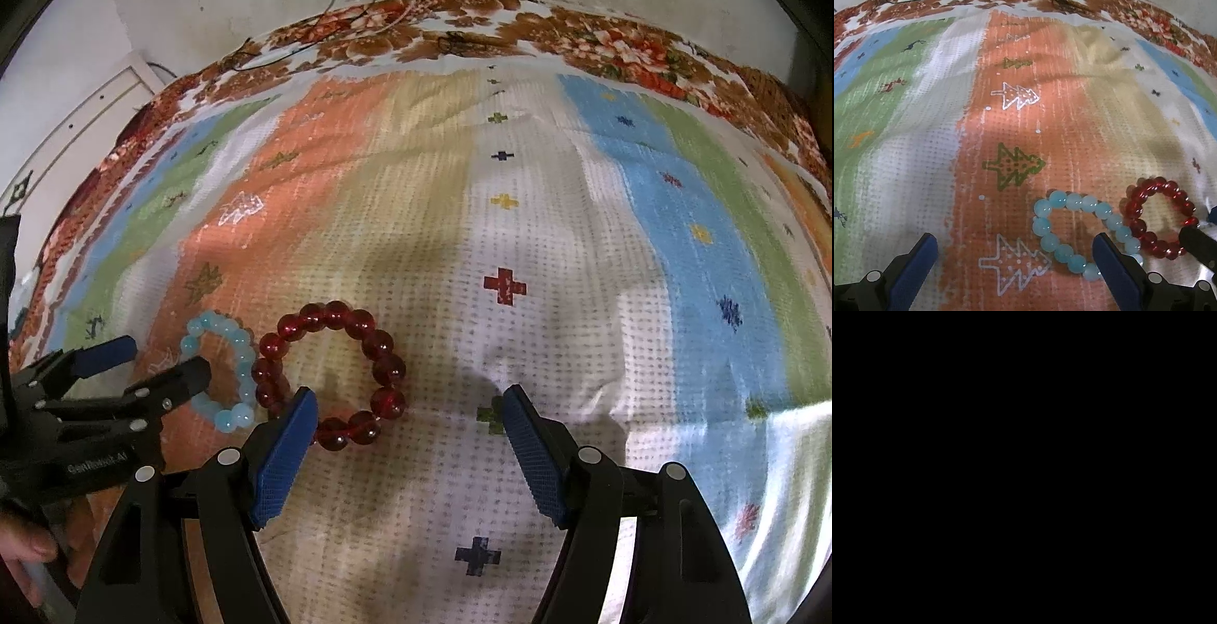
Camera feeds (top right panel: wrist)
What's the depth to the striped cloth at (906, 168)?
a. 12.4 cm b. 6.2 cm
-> a. 12.4 cm
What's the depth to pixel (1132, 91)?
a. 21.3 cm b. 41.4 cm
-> a. 21.3 cm
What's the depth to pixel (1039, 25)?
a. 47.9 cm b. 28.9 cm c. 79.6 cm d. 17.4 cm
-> b. 28.9 cm
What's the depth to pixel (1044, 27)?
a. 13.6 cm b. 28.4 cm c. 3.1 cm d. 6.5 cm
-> b. 28.4 cm
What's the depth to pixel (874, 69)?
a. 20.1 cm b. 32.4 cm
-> a. 20.1 cm
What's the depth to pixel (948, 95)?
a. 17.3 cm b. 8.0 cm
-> a. 17.3 cm
